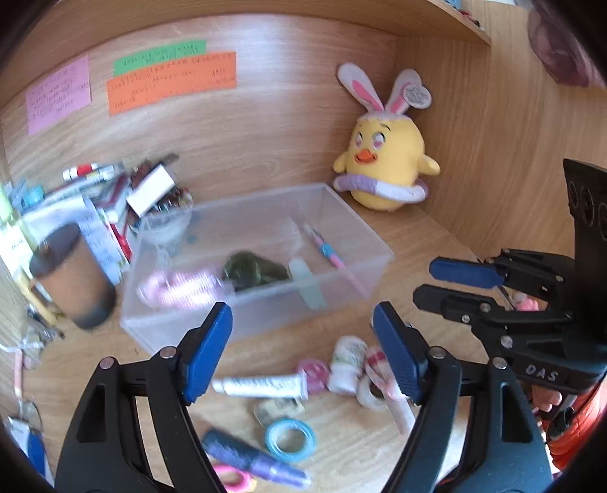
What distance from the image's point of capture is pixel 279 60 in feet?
0.940

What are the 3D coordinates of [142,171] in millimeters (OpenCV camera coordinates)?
(-218, -100, 251)

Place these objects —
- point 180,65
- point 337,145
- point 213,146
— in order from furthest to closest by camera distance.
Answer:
point 337,145, point 213,146, point 180,65

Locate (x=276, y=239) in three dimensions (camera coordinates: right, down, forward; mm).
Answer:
(-39, -9, 339)

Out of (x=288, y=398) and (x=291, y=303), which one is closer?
(x=288, y=398)

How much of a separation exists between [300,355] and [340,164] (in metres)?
0.362

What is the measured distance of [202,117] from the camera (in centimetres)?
30.0

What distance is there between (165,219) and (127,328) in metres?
0.165

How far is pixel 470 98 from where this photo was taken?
24.3cm

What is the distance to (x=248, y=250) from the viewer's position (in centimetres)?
32.1

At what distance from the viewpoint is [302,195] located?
320mm

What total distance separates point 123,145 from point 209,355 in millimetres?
362

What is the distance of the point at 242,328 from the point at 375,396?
136 millimetres

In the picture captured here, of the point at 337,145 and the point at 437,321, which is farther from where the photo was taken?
the point at 337,145

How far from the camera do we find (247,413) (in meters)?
0.161

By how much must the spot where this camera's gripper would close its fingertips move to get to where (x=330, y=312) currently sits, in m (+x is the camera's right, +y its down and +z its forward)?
(0.030, 0.040, 0.120)

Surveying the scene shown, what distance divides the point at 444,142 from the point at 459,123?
4.9 centimetres

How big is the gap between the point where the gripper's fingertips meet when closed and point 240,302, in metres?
0.066

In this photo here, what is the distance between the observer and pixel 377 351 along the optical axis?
0.177 metres

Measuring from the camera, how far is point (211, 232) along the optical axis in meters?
0.308

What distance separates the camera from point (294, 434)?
0.149m

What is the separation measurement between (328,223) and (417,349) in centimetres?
26.6

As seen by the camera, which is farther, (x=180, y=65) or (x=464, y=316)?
(x=180, y=65)

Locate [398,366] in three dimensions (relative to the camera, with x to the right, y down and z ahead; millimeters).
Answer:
(37, 47, 76)

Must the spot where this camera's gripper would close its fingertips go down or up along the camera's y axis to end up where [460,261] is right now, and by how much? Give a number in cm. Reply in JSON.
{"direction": "up", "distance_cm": 2.3}

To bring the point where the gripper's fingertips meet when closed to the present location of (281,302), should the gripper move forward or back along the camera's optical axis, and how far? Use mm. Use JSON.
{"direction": "forward", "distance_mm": 67}

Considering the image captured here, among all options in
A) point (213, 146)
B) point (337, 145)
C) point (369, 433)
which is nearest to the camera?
point (369, 433)
